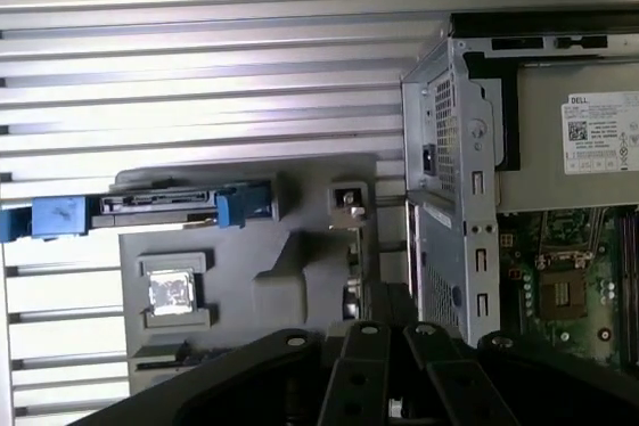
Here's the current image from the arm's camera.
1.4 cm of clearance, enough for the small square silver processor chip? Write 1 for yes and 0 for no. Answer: 0
